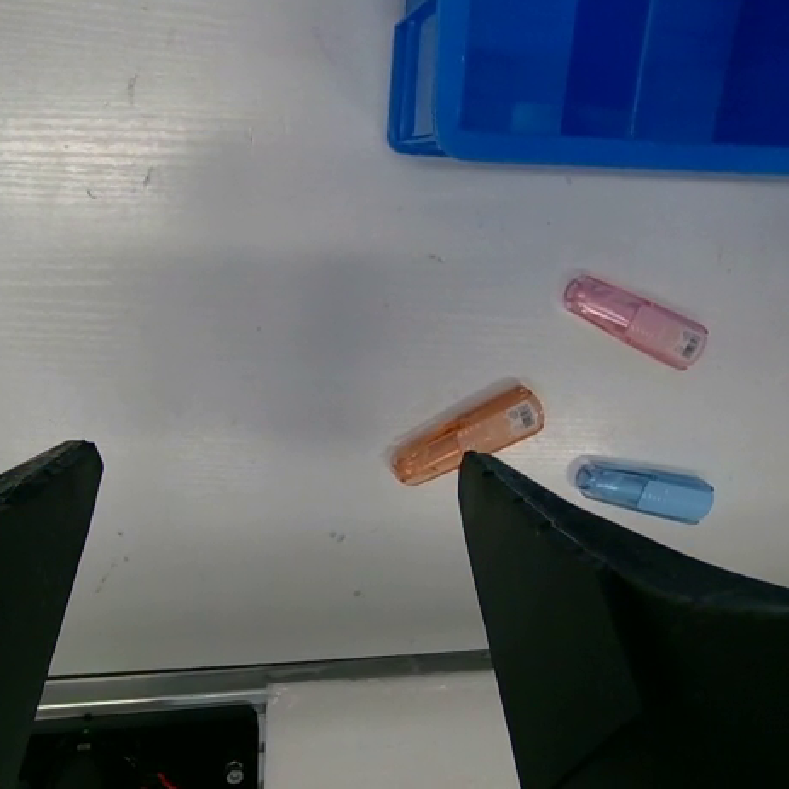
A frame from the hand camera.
gripper aperture needed for the pink capsule at x=633, y=319? (in mm) Answer: 24 mm wide.
Quick one: depth of the blue tray? (in mm) Answer: 322 mm.
Tell me the distance from the viewpoint to the orange capsule at x=508, y=418. (in mm) Answer: 354 mm from the camera.
